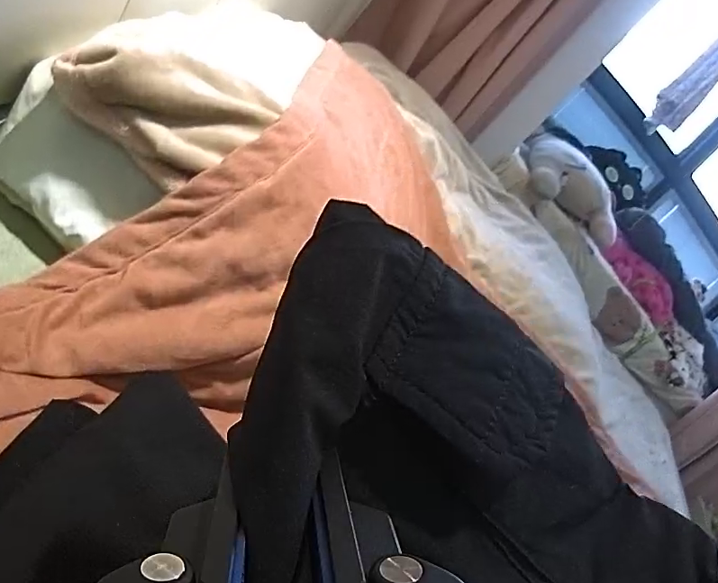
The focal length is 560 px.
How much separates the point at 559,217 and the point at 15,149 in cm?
146.5

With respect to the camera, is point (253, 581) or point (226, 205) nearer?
point (253, 581)

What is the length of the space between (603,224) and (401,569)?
5.593ft

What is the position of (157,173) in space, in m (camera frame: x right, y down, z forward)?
(-0.148, -0.089, 0.386)

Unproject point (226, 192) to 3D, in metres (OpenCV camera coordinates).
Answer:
(-0.095, -0.073, 0.392)

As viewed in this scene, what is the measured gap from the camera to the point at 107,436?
0.216 metres

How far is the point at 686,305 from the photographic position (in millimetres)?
1751

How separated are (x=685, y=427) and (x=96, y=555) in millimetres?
1992

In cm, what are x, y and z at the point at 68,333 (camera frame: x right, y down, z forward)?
(-18.7, 2.7, 32.3)

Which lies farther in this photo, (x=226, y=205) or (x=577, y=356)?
(x=577, y=356)

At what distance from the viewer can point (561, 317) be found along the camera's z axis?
1090mm

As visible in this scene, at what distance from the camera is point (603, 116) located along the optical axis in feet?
6.671

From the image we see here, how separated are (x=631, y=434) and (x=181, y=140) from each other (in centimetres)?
126.6

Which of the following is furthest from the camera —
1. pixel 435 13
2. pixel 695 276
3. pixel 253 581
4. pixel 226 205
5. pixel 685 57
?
pixel 695 276

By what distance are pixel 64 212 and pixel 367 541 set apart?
1.268 feet

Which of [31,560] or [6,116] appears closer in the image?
[31,560]

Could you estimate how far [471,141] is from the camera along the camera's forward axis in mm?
1505

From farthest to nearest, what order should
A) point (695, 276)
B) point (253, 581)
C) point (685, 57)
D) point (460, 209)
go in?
point (695, 276) → point (685, 57) → point (460, 209) → point (253, 581)

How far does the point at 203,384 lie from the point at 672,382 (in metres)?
1.776

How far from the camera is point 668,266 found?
5.752 ft

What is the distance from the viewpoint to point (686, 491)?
1.666m

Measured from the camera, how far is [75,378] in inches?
12.53

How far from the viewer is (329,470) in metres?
0.104
